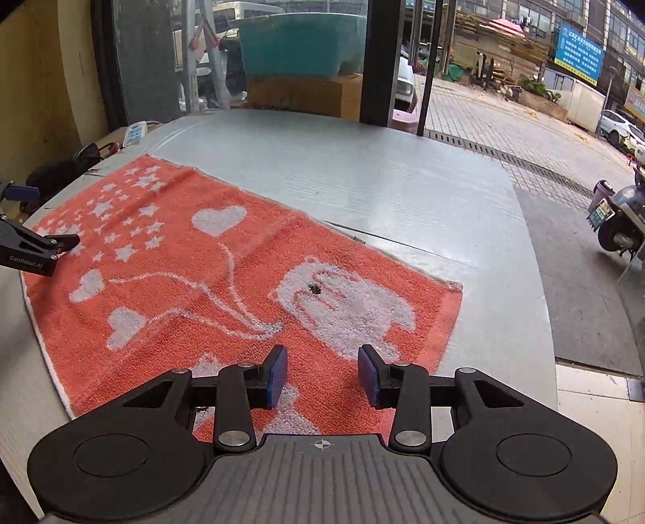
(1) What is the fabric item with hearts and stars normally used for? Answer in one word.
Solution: drying
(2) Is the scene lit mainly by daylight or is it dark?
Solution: mainly by daylight
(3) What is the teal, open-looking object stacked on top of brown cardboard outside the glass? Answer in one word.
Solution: tub
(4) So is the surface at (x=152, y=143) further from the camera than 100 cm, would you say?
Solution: no
